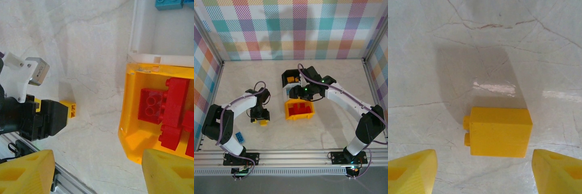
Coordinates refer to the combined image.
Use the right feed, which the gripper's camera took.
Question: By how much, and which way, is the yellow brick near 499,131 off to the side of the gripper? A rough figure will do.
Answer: 1 centimeter right

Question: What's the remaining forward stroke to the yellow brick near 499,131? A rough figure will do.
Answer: ~1 centimeter

